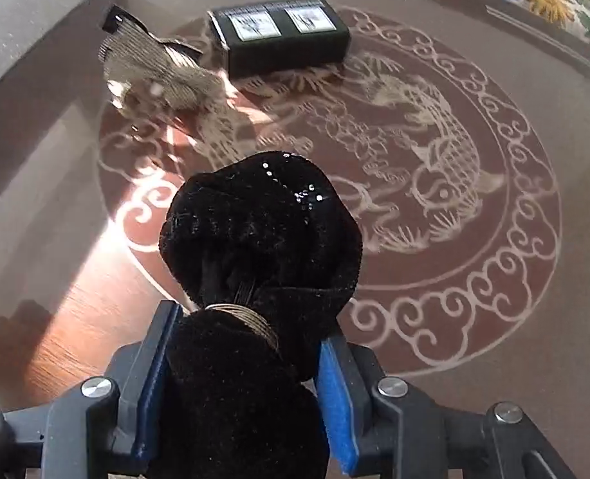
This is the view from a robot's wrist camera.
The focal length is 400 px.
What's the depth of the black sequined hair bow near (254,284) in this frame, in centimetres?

From the viewpoint of this photo, the black sequined hair bow near (254,284) is 11.1 centimetres away.

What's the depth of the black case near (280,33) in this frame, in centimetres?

From the viewpoint of this photo, the black case near (280,33) is 26.7 centimetres away.

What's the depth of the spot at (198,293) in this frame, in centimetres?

From the viewpoint of this photo, the spot at (198,293) is 12.2 centimetres away.

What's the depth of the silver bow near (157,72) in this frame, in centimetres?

From the viewpoint of this photo, the silver bow near (157,72) is 22.6 centimetres away.

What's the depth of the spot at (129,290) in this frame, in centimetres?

From the viewpoint of this photo, the spot at (129,290) is 20.8 centimetres away.

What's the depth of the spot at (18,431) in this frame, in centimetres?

From the viewpoint of this photo, the spot at (18,431) is 6.1 centimetres away.

